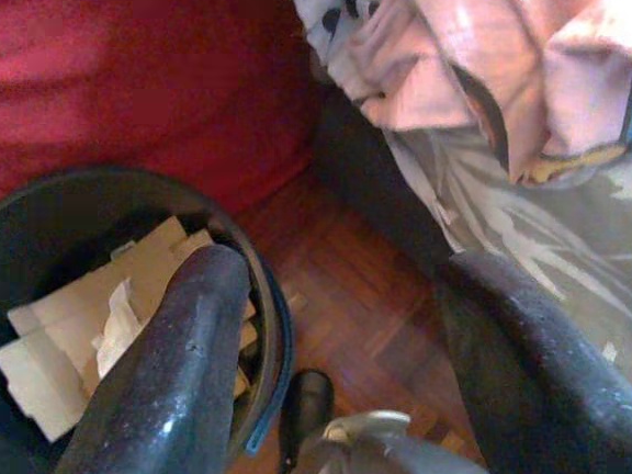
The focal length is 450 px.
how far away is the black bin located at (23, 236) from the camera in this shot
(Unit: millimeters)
roughly 424 millimeters
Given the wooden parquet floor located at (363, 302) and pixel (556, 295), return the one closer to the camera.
pixel (556, 295)
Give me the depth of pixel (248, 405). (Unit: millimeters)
roughly 348 millimeters
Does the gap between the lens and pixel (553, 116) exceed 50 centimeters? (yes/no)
no
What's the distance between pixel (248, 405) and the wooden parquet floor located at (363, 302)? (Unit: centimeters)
roughly 35.2 centimeters
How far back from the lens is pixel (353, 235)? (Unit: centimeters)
roughly 69.9 centimeters
